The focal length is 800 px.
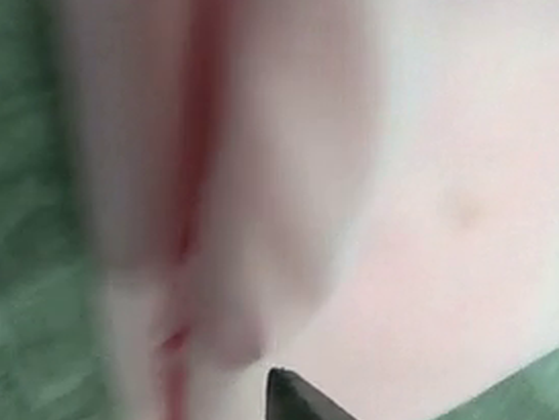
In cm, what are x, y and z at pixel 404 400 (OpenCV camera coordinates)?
(3.6, 5.6, 24.1)

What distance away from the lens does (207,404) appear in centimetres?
17.9

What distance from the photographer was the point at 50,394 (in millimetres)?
163

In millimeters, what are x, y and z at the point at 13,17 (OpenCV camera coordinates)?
(-39, -29, 117)

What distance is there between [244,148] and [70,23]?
4.1 cm

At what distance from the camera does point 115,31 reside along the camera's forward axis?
5.18 inches

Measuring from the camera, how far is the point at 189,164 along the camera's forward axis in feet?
0.52

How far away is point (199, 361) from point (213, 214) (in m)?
0.04

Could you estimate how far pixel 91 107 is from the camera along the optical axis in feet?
0.44

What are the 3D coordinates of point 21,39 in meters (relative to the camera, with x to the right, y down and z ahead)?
(-0.039, -0.026, 0.120)

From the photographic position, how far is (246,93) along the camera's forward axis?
14.5 cm

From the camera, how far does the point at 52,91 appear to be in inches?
5.05

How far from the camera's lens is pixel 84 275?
0.15m

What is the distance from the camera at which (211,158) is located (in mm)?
154
